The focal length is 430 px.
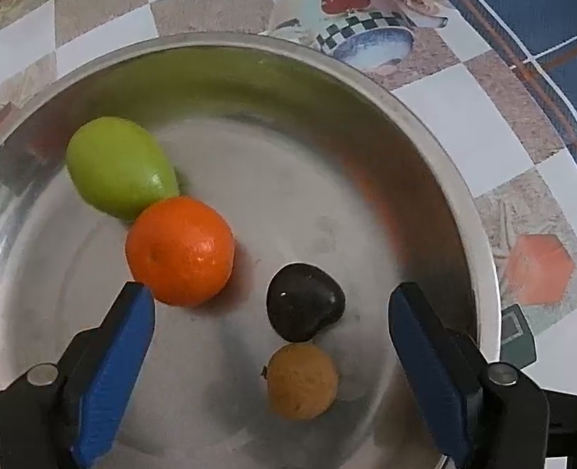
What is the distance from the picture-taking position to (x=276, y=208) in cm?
17.6

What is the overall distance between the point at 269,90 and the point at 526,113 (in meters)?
0.119

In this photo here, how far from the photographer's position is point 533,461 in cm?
5.5

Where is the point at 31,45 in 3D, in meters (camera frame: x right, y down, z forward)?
(-0.172, -0.122, 0.230)

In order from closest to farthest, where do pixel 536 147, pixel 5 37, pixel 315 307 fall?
pixel 315 307 → pixel 536 147 → pixel 5 37

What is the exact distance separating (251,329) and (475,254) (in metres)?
0.087

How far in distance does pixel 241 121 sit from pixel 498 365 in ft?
0.478

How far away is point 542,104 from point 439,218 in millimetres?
96

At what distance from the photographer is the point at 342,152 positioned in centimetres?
16.8

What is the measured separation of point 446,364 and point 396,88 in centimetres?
14.0

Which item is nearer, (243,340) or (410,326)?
(410,326)

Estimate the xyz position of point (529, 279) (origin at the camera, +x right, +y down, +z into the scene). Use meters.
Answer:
(0.096, 0.021, 0.152)

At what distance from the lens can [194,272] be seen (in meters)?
0.141

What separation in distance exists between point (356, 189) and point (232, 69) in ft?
0.239

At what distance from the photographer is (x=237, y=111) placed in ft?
0.603

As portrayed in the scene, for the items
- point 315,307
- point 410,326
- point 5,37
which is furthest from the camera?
point 5,37

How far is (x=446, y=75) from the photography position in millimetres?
184

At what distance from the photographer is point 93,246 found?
18.2 centimetres

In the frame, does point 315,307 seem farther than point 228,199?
No

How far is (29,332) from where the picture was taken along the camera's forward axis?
0.173m

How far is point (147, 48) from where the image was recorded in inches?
6.77

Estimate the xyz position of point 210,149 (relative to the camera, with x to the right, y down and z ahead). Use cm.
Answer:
(-3.5, -3.8, 18.7)

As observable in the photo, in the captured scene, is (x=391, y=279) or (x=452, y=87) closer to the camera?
(x=391, y=279)
